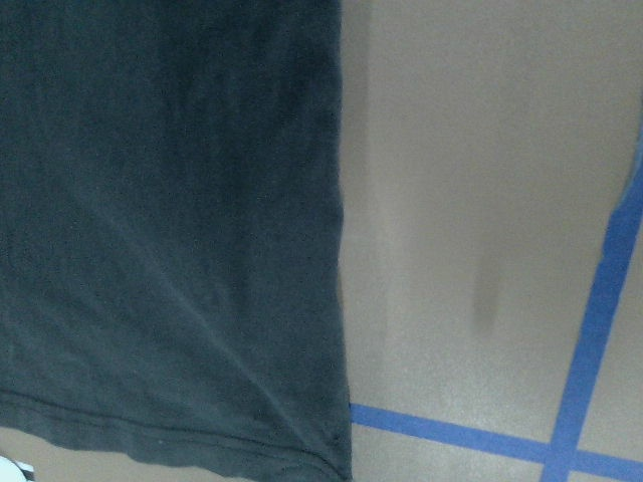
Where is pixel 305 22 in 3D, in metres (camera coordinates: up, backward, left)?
(0.076, -0.163, 0.006)

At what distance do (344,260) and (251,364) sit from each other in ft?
0.207

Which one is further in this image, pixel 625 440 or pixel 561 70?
pixel 625 440

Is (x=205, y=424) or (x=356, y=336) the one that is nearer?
(x=356, y=336)

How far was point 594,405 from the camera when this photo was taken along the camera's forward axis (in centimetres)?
17.7

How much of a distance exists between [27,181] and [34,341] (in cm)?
8.2

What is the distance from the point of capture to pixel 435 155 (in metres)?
0.167

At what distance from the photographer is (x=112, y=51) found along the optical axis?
0.184 meters

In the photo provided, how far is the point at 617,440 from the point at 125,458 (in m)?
0.229

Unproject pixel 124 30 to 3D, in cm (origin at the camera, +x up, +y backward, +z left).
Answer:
(8.2, -18.1, 7.8)

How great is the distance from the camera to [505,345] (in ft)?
0.588

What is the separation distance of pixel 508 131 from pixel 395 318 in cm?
8.2

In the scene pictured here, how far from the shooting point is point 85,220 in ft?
0.677

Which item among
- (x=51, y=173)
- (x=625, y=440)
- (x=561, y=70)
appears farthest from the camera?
(x=51, y=173)

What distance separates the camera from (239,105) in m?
0.177

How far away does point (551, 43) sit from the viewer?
150 mm

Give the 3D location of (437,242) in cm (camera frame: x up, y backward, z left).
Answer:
(-0.1, -17.5, -4.3)

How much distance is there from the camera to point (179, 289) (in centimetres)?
20.2

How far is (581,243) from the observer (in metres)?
0.163

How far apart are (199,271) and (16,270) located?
98 mm

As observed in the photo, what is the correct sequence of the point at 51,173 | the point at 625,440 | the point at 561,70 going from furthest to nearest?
the point at 51,173
the point at 625,440
the point at 561,70

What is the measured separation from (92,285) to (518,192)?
0.186 m
